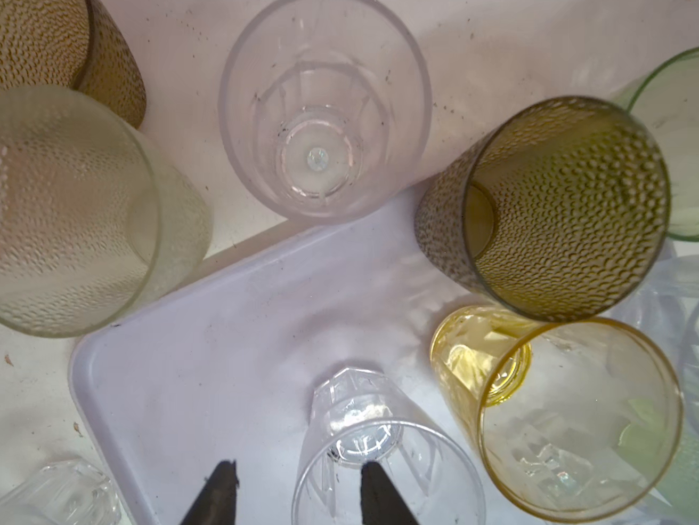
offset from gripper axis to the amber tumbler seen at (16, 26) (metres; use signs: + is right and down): (-0.140, -0.115)
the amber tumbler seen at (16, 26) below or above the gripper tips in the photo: above
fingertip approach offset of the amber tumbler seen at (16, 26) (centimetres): 15.6
